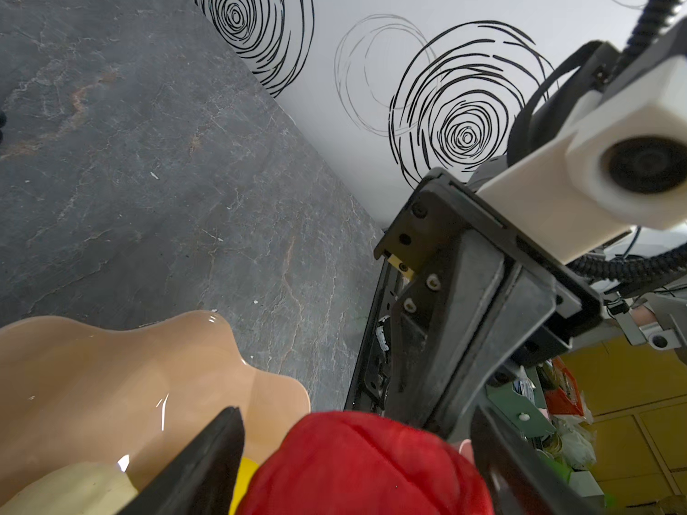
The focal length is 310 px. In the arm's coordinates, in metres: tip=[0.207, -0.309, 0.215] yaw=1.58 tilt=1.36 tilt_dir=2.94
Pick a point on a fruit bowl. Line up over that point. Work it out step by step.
Fruit bowl: at (64, 383)
Spot straight below the gripper: (124, 511)
Error right in the image ≈ -0.066 m
Error up in the image ≈ 0.045 m
Image right, in the arm's axes = (cos(yaw), sin(yaw)) = (cos(1.58), sin(1.58)) = (-0.009, 1.000)
Image up, in the arm's axes = (-sin(yaw), cos(yaw)) = (-1.000, -0.009)
Move = error right * image right + error up * image up = -0.066 * (-0.009, 1.000) + 0.045 * (-1.000, -0.009) = (-0.044, -0.066) m
Target = tip + move = (0.207, -0.309) + (-0.044, -0.066) = (0.163, -0.375) m
Distance to move = sqrt((-0.044)^2 + (-0.066)^2) = 0.079 m
Lined up before the move (within 0.02 m)? 0.079 >= 0.02, so no
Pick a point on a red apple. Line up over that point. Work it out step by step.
Red apple: at (365, 465)
Spot straight below the gripper: (124, 511)
Error right in the image ≈ -0.011 m, ignoring height (the point only appears right of the landing spot because of the viewpoint)
Error up in the image ≈ -0.014 m, ignoring height (the point only appears above the landing spot because of the viewpoint)
Image right, in the arm's axes = (cos(yaw), sin(yaw)) = (cos(1.58), sin(1.58)) = (-0.009, 1.000)
Image up, in the arm's axes = (-sin(yaw), cos(yaw)) = (-1.000, -0.009)
Move = error right * image right + error up * image up = -0.011 * (-0.009, 1.000) + (-0.014) * (-1.000, -0.009) = (0.014, -0.011) m
Target = tip + move = (0.207, -0.309) + (0.014, -0.011) = (0.221, -0.320) m
Distance to move = sqrt(0.014^2 + (-0.011)^2) = 0.018 m
Lined up before the move (within 0.02 m)? 0.018 < 0.02, so yes
